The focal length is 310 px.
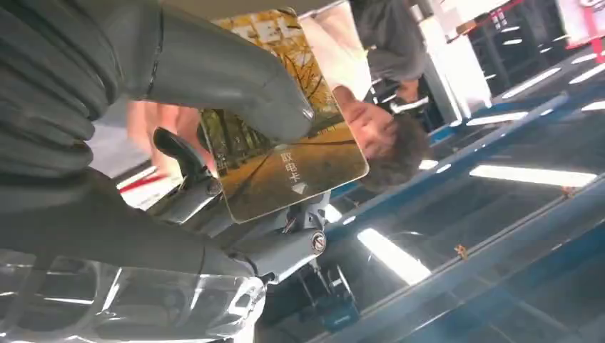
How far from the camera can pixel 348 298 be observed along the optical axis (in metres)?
2.173

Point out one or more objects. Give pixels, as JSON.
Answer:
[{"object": "card", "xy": [299, 179]}]

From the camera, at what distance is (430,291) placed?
7.385 ft

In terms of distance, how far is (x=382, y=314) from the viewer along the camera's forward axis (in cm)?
224.0
